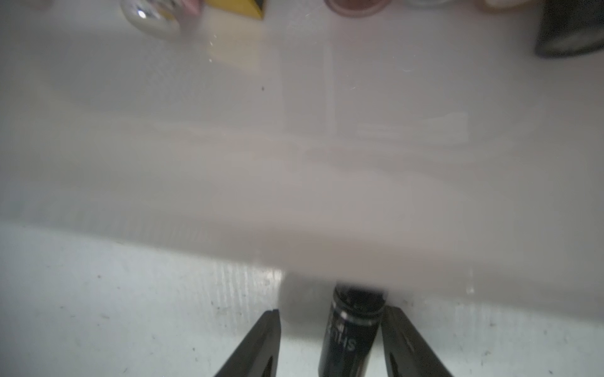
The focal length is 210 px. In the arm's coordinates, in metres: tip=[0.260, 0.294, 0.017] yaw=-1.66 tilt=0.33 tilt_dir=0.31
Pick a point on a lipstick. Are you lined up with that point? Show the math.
Lipstick: at (350, 339)
Going straight down, the gripper lands at: (328, 318)
Gap right in the image: about 0.009 m
Gap up in the image: about -0.001 m
Image right, in the arm's axes = (cos(yaw), sin(yaw)) = (cos(-1.66), sin(-1.66)) = (-0.089, -0.996)
Image up, in the arm's axes = (-sin(yaw), cos(yaw)) = (0.996, -0.089)
Move = gap right * image right + gap up * image up = 0.009 * (-0.089, -0.996) + (-0.001) * (0.996, -0.089) = (-0.002, -0.009) m
Target = tip + move = (0.260, 0.294) + (-0.002, -0.009) = (0.258, 0.285) m
Length of the move = sqrt((-0.002)^2 + (-0.009)^2) = 0.009 m
Lined up (within 0.02 m)? 0.009 < 0.02, so yes
